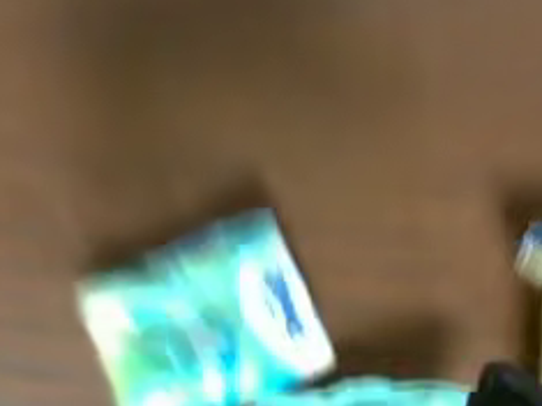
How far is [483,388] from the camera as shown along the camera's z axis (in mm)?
99

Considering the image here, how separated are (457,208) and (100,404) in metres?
0.156

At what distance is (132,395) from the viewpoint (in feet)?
0.790

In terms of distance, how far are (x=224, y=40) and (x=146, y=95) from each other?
0.039 m

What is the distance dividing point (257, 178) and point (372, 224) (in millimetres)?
48

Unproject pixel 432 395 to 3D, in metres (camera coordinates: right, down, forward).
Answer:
(0.051, 0.062, 0.257)

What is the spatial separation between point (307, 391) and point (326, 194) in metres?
0.073

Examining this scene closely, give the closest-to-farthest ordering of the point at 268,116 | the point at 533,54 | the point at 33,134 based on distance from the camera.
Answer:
the point at 33,134 < the point at 268,116 < the point at 533,54

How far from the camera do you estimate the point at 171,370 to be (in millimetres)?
243

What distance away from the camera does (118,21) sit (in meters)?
0.287

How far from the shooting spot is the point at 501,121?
0.316m

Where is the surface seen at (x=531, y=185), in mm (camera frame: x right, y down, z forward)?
(103, -8, 315)

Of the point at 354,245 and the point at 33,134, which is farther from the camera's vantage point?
the point at 354,245

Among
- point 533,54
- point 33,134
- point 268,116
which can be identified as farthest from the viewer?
point 533,54

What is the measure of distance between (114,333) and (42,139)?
0.267 feet

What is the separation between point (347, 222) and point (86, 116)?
10.8cm

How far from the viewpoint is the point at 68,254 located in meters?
0.271

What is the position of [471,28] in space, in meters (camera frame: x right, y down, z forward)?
(0.082, -0.073, 0.319)

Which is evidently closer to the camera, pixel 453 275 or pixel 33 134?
pixel 33 134

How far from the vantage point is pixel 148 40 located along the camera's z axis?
28.8 cm

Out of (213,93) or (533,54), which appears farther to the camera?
(533,54)

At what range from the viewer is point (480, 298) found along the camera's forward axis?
304 millimetres

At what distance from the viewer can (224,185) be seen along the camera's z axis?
288 millimetres
